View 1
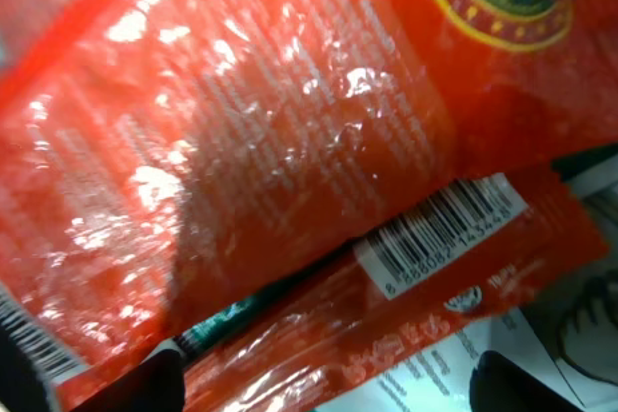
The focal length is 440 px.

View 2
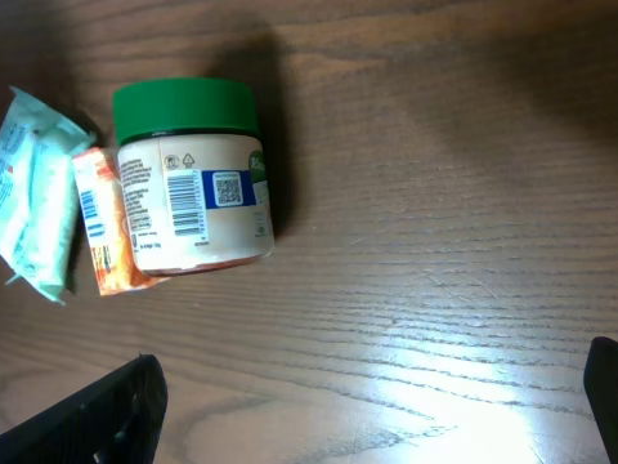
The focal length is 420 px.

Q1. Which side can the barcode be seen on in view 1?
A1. right

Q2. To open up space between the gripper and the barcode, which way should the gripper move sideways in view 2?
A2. right

